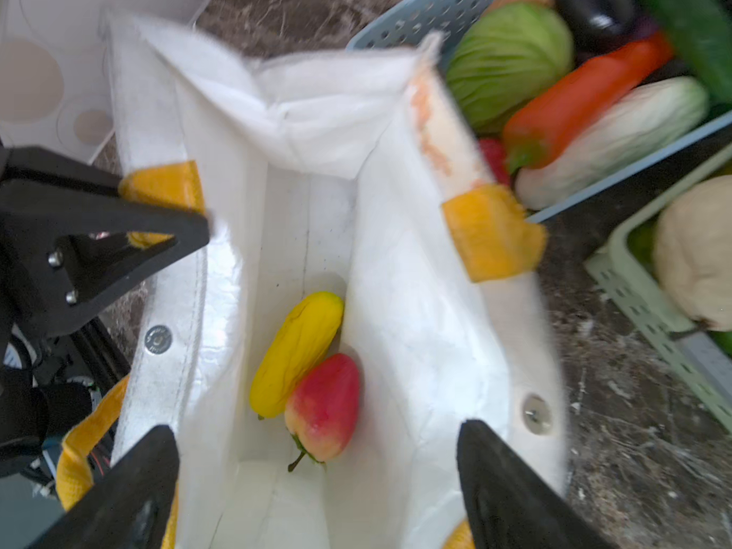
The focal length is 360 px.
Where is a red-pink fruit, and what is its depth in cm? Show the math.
Pixel: (325, 407)
Edge pixels: (284, 412), (358, 412)
Size in pixels = 358 - 284 = 74 px
True size ≈ 5.9 cm
Distance from the camera = focal length * true size / size in pixels = 360 * 5.9 / 74 = 28.7 cm
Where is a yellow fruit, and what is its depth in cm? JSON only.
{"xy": [299, 354], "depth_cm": 31.5}
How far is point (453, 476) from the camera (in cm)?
18.3
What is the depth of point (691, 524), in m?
0.248
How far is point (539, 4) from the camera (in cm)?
29.8
